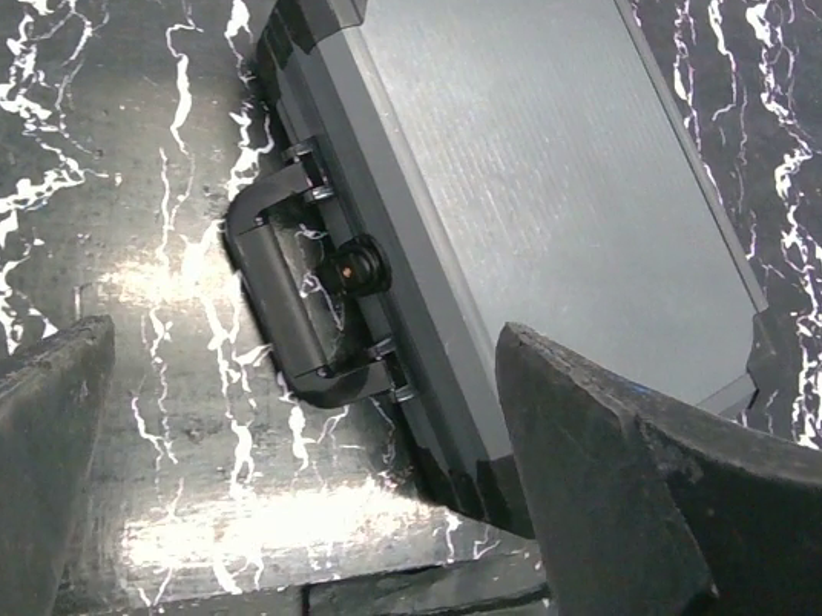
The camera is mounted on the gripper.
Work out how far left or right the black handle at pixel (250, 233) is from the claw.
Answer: 3.3 centimetres to the left, more or less.
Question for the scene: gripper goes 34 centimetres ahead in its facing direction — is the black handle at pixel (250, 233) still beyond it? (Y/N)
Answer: N
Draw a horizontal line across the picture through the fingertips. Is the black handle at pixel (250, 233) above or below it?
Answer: In the picture, the black handle at pixel (250, 233) is above the fingertips.
